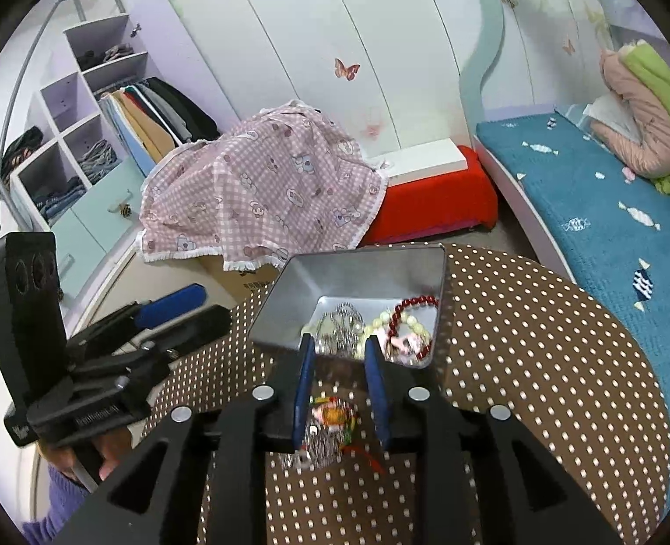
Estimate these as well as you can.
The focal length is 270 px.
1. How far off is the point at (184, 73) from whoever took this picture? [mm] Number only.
959
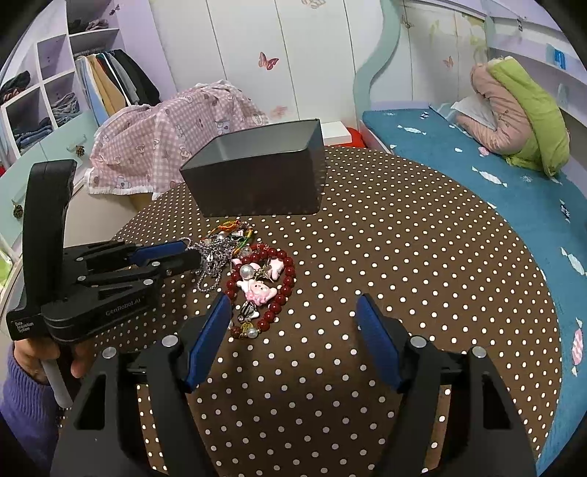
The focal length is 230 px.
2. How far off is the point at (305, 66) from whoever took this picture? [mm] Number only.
1081
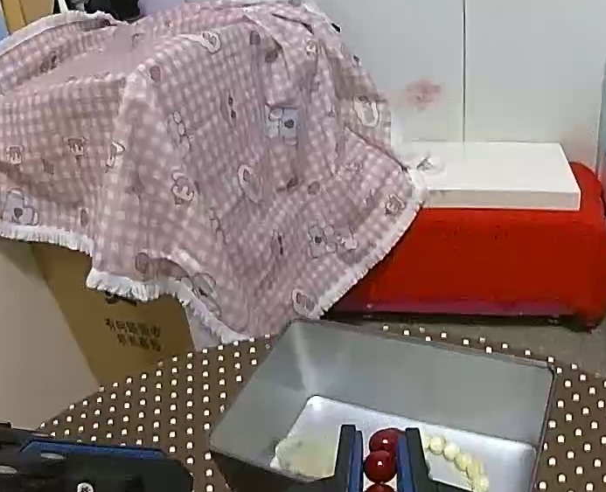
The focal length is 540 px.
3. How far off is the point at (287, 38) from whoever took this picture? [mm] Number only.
1053
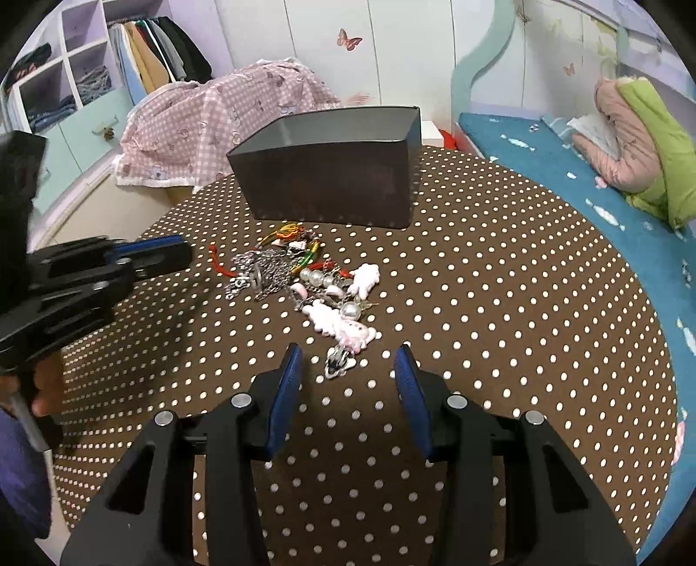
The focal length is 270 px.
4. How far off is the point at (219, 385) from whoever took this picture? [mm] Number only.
134
